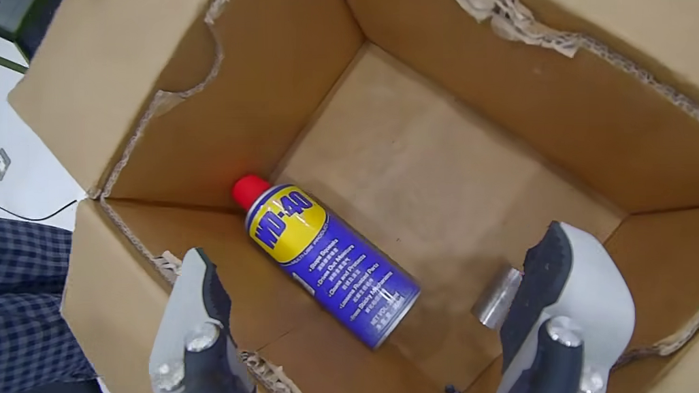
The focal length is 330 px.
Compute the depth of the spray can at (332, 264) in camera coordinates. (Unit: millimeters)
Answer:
About 257 mm.
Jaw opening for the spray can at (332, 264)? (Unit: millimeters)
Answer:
About 62 mm.
